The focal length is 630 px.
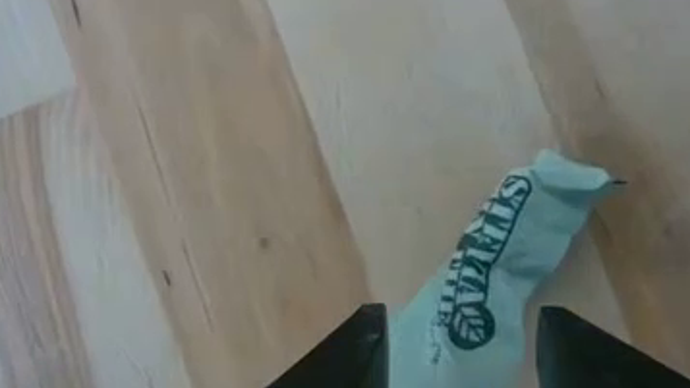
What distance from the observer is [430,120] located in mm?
121

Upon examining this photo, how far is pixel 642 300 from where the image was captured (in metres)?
0.113

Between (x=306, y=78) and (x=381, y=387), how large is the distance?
6.4 cm

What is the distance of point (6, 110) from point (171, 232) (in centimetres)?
4.5

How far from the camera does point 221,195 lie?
0.130m

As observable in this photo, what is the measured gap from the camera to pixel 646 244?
0.370 feet

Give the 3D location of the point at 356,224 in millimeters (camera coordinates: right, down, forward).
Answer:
(3, 6, 125)

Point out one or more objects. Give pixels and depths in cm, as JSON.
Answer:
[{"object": "pale green-and-white packet", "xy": [489, 288], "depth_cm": 10.5}]

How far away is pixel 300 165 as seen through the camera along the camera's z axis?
127mm

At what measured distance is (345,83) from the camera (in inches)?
4.92

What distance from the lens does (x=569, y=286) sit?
116 millimetres

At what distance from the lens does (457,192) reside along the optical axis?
120mm

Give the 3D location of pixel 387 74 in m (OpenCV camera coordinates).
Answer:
(0.009, -0.023, 0.123)

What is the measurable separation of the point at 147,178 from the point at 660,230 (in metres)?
0.102

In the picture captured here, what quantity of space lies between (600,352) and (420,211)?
1.91 inches

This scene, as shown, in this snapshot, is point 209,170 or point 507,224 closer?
point 507,224
